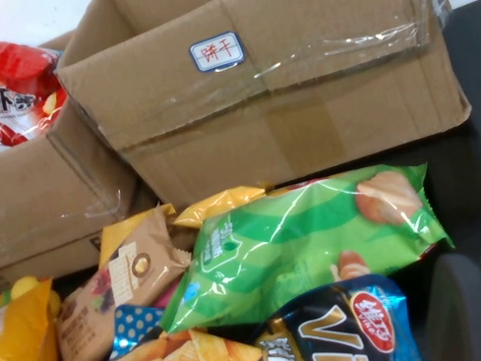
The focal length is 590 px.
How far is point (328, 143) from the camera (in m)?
0.49
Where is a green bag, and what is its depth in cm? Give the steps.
Position in the image: (309, 244)
Opposite edges: (176, 292), (425, 196)
Size in pixels = √((425 − 176)² + (292 − 196)²) = 267 px
Actual size ≈ 17.2 cm
Depth = focal length × actual size ÷ size in pixels = 590 × 17.2 ÷ 267 = 38.0 cm
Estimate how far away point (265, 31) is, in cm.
42.8
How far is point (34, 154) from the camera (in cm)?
48.7
